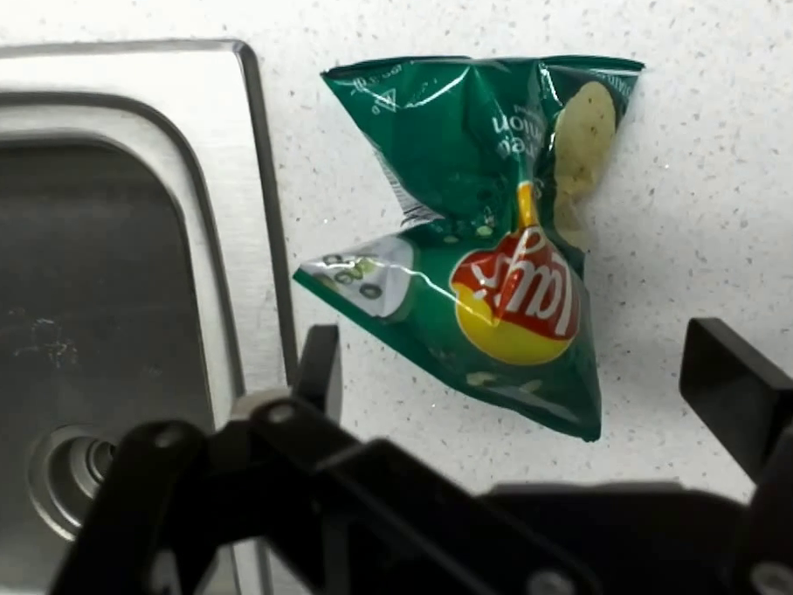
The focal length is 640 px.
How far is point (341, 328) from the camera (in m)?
0.31
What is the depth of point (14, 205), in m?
0.46
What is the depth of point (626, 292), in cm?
28.9
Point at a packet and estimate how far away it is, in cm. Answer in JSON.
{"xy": [456, 167], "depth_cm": 22.0}
